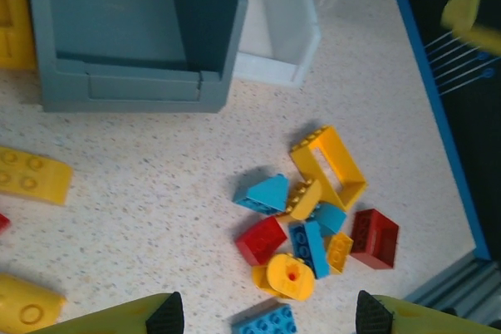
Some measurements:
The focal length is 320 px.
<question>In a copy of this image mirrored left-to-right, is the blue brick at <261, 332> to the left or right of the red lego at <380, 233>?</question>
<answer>right</answer>
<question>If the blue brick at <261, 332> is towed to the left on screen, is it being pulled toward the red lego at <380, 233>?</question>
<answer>no</answer>
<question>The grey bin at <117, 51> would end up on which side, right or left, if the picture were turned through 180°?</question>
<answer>right</answer>
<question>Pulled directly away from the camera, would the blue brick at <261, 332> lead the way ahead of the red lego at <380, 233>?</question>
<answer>no</answer>
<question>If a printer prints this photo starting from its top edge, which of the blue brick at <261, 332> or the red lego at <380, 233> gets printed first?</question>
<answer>the red lego</answer>
